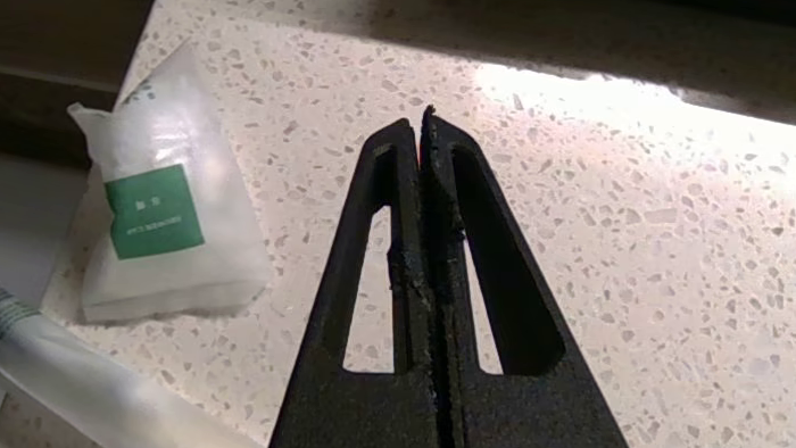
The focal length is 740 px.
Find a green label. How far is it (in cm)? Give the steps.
Position in the image: (151, 201)
Edge pixels: (112, 224), (193, 203)
Apparent size = √((193 − 112)² + (224 − 203)²) = 84 px
True size ≈ 2.7 cm
Depth = focal length × true size ÷ apparent size = 740 × 2.7 ÷ 84 = 23.8 cm
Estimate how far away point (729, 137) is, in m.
0.27
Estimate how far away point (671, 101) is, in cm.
27.6
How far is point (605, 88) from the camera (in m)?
0.28
